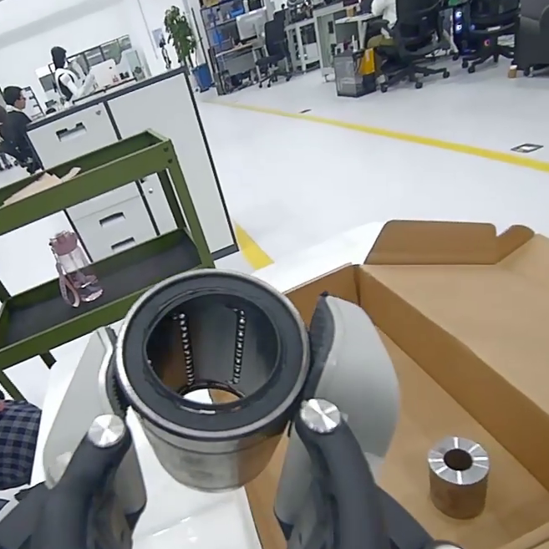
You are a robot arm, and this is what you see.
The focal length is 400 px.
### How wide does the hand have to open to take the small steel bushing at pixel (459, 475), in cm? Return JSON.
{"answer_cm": 3.7}

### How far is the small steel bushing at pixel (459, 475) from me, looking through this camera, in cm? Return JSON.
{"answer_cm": 26.0}

